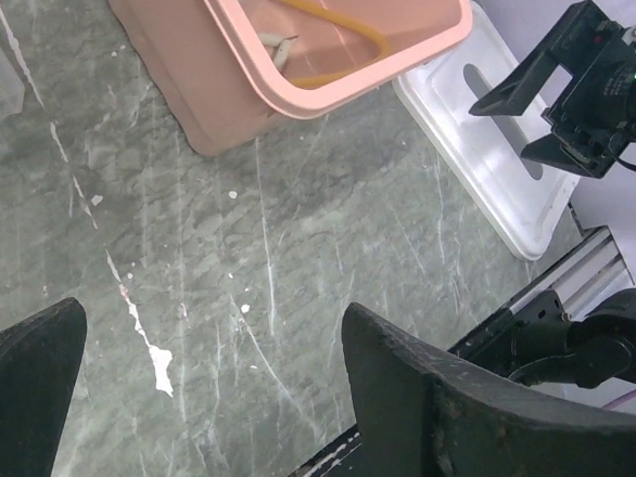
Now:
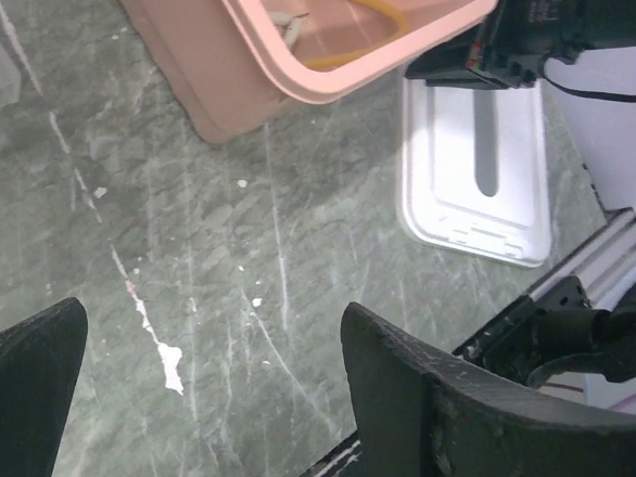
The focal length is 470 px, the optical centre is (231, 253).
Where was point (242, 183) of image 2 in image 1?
[233, 194]
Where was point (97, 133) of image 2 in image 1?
[95, 144]
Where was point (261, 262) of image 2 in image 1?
[249, 270]
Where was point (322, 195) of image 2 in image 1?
[310, 207]
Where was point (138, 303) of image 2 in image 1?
[131, 306]
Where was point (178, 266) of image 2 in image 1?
[170, 272]
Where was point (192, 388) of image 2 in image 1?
[181, 390]
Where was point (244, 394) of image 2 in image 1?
[232, 397]
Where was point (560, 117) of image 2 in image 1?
hidden
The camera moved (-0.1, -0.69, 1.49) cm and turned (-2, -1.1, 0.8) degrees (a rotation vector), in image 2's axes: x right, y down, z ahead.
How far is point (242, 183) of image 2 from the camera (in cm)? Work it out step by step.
Match in image 1: (233, 194)
Lens distortion: small
Without the rotation = (233, 194) rotated by (2, 1.1, -0.8) degrees = (241, 177)
Parallax in y = 177 - 183 = -6 px, too small to triangulate
Depth by eye ≈ 37.5 cm
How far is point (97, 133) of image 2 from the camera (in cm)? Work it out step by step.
Match in image 1: (95, 144)
Lens distortion: small
Without the rotation = (95, 144) rotated by (2, 1.1, -0.8) degrees = (102, 129)
Parallax in x = 102 - 97 = 5 px, too small to triangulate
Depth by eye ≈ 33.1 cm
